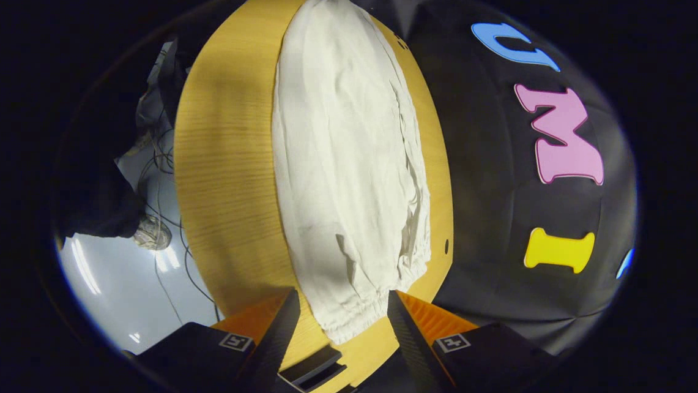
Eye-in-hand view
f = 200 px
How do the spot at (505, 188) and the spot at (457, 162) compare, which is closer to the camera? the spot at (505, 188)
the depth at the spot at (493, 242) (mm)? 667 mm
Tell me the distance from the viewpoint to the spot at (448, 79). (in mm) 589 mm
What's the camera's distance to the spot at (471, 90) (mm)? 544 mm
Does the spot at (501, 155) lie beyond 300 mm of the camera? yep
So how far away from us is the spot at (279, 256) in this picture (mm)? 133 mm
